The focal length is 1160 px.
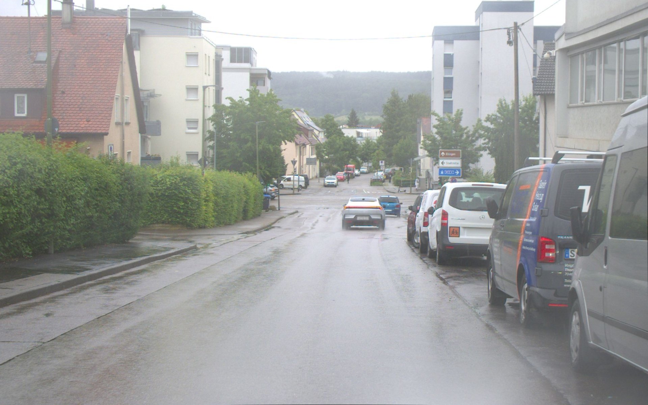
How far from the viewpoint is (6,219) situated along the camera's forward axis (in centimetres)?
2026

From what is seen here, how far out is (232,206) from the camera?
2111 inches

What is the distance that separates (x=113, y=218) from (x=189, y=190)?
60.6 feet

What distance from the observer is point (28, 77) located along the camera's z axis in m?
50.1

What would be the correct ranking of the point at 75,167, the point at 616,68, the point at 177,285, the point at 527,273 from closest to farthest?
the point at 527,273
the point at 177,285
the point at 75,167
the point at 616,68

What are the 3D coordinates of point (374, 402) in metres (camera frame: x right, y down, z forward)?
(0.39, 1.50, 8.53)

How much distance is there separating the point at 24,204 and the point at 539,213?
1145 cm

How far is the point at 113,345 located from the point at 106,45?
138ft

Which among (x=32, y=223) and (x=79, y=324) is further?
(x=32, y=223)

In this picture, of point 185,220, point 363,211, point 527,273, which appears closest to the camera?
point 527,273

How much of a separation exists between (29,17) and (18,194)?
34121mm

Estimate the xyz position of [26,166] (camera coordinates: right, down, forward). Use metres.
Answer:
(-5.46, -0.59, 21.40)

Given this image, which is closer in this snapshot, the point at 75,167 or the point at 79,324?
the point at 79,324

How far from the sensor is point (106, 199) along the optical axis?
27876mm

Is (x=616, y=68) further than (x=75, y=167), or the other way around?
(x=616, y=68)

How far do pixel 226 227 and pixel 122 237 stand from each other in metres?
19.6

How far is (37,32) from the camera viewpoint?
173 feet

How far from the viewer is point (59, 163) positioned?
23.5 meters

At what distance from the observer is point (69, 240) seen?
995 inches

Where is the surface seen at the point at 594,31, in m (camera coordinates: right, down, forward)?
(8.89, -5.39, 37.66)

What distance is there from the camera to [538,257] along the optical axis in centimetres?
1300

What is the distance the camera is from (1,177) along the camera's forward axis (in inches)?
791

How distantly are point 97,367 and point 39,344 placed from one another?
1.75 m
